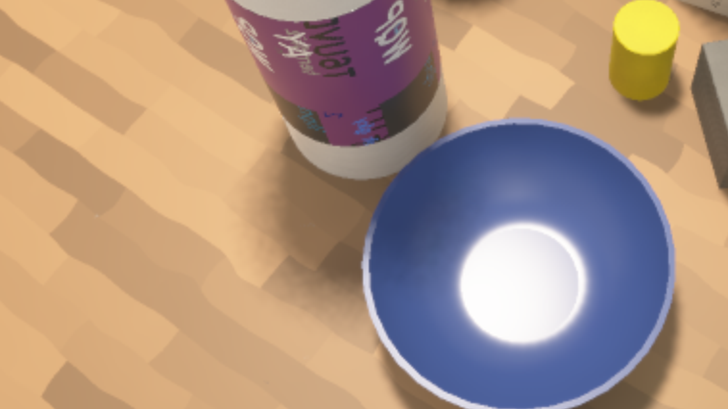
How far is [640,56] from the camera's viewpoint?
1.663ft

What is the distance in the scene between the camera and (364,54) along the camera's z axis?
0.445 m

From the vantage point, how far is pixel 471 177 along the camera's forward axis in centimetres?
52.7

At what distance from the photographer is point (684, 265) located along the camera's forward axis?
510 mm

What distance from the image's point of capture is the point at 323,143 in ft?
1.717

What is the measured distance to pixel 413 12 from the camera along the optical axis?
0.449 meters
